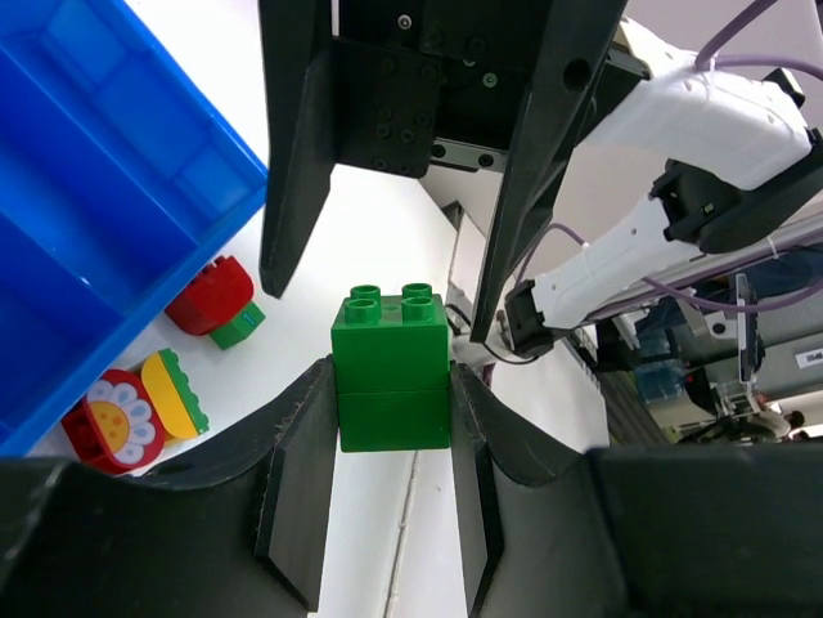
The green lego seen at (247,321) is positioned to the gripper's left.
The lateral offset of the green brick seen at (378,421) from the gripper fingertips is 4 mm left.
Seen from the camera, the green brick seen at (378,421) lies at a depth of 142 mm.
The side-to-side move that centers the gripper on the blue tray seen at (130,180) is 182 mm left.
Looking down the gripper's axis, the fingertips are behind the green lego seen at (247,321) by 174 mm.
